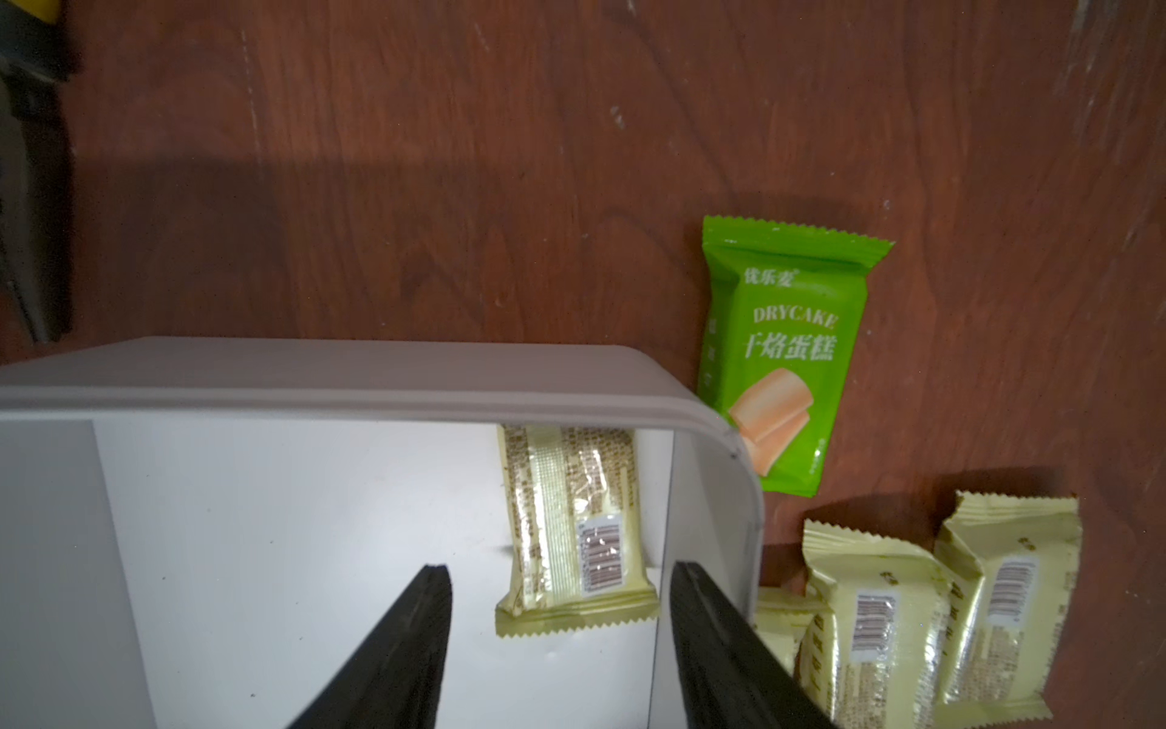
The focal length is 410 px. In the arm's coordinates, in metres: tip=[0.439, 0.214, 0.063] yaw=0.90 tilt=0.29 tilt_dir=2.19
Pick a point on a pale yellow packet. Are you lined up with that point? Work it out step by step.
Pale yellow packet: at (569, 523)
Going straight down, the gripper lands at: (561, 513)
Offset right in the picture: about 0.002 m
Offset up in the picture: about -0.003 m
Picture right, in the arm's axes = (cos(yaw), sin(yaw)) = (cos(0.90), sin(0.90)) = (0.622, 0.783)
Picture up, in the arm's axes = (-sin(yaw), cos(yaw)) = (-0.783, 0.622)
Move = offset right * picture right + offset up * picture up = 0.002 * (0.622, 0.783) + (-0.003) * (-0.783, 0.622) = (0.004, 0.000) m
Target = tip + move = (0.439, 0.214) + (0.004, 0.000) = (0.443, 0.214) m
Length of the move = sqrt(0.004^2 + 0.000^2) = 0.004 m
Lined up (within 0.02 m)? 0.004 < 0.02, so yes
